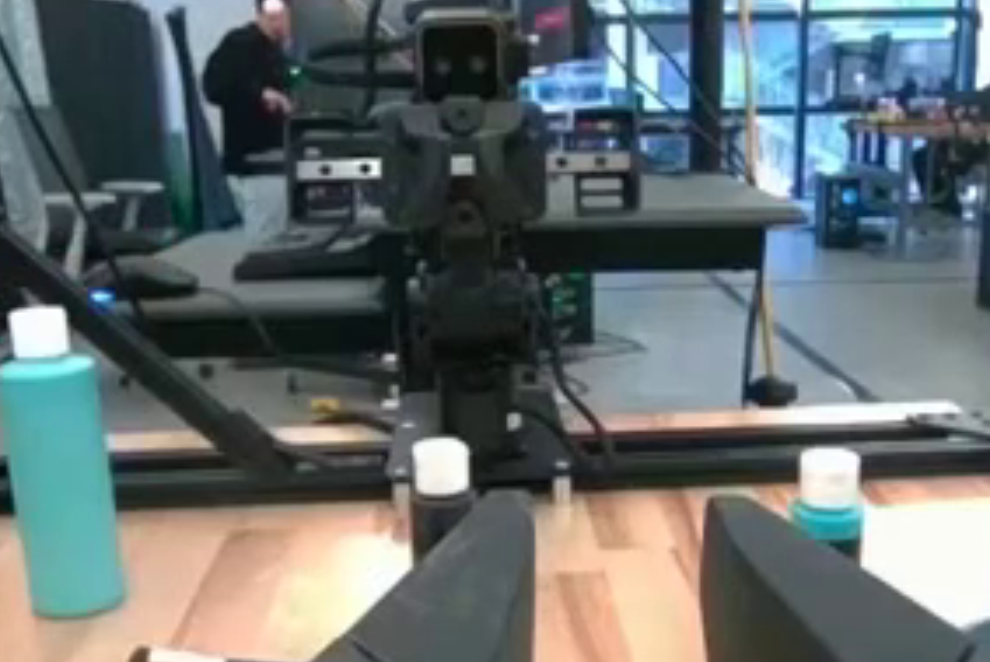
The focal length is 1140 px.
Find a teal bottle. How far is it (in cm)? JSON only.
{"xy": [50, 380], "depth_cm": 56.1}
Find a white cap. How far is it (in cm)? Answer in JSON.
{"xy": [439, 453], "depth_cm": 54.6}
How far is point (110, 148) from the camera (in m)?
4.177
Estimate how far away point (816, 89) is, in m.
5.557
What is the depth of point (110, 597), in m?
0.609
